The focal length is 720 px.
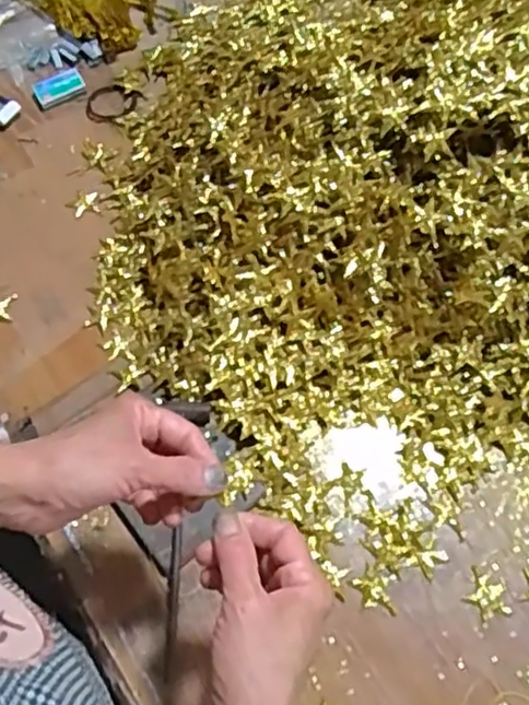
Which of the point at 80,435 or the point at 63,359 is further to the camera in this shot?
the point at 63,359

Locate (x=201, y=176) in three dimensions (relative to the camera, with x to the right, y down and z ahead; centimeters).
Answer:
(-5.6, -15.7, 62.8)

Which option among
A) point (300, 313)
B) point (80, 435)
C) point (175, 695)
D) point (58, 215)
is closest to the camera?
point (80, 435)

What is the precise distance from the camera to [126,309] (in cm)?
66.5

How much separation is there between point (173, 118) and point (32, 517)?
43.9 centimetres

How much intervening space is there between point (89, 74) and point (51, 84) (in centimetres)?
4.2

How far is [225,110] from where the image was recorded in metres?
0.629

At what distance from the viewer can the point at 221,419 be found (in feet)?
2.011

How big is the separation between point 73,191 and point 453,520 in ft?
1.544

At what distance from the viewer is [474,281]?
607 millimetres

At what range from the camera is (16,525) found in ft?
1.323

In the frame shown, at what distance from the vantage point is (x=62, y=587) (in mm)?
584

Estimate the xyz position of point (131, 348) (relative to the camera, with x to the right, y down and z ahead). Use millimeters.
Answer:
(-119, -5, 651)

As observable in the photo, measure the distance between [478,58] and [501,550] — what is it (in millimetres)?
399

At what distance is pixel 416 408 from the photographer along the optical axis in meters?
0.630

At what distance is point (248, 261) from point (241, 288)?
0.076ft

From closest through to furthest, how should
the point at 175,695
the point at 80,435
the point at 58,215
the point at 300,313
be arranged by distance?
the point at 80,435 < the point at 175,695 < the point at 300,313 < the point at 58,215

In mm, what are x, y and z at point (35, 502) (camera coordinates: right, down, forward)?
(-121, 77, 393)

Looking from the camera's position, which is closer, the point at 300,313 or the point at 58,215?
the point at 300,313

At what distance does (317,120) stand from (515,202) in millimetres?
176

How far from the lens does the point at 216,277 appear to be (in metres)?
0.620

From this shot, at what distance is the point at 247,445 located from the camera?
0.612 meters

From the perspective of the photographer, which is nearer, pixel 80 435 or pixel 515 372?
pixel 80 435
